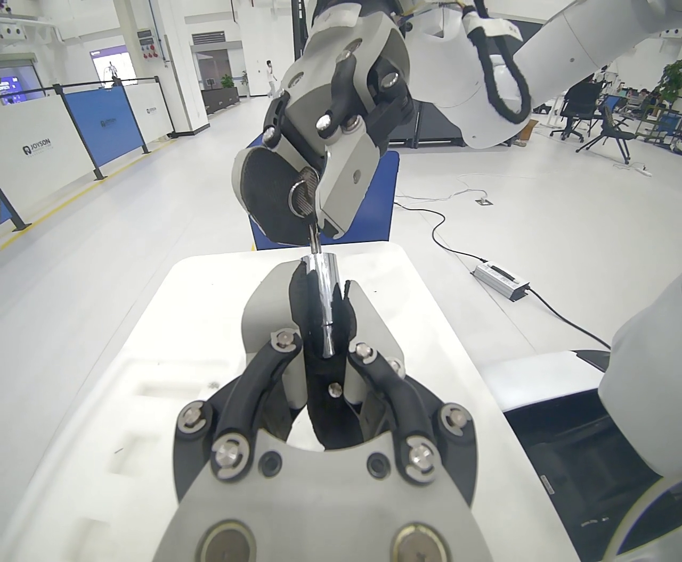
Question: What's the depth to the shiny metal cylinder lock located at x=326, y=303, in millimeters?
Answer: Looks like 116mm.

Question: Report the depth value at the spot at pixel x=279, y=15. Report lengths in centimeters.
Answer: About 488.1cm from the camera.

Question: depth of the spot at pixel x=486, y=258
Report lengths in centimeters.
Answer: The spot at pixel x=486, y=258 sits about 167.2cm away.

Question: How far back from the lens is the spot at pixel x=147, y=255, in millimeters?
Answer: Roughly 1809mm.

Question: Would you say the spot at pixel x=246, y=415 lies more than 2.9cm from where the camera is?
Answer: yes

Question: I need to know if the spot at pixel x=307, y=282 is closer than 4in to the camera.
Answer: no

